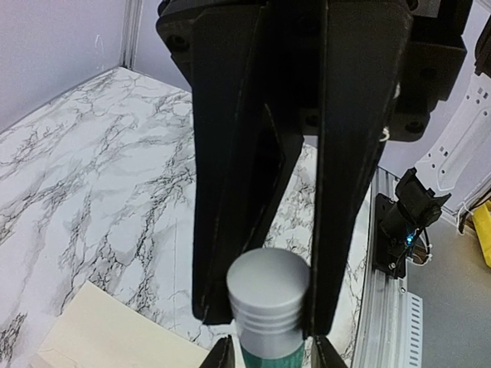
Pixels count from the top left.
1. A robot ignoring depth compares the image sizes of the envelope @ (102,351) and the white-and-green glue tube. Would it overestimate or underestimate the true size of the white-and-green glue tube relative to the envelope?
overestimate
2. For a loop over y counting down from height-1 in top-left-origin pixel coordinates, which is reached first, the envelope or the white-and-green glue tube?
the envelope
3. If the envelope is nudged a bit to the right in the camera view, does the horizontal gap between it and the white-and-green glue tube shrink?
yes
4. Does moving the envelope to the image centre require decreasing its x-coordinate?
no
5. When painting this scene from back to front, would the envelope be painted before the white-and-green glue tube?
yes
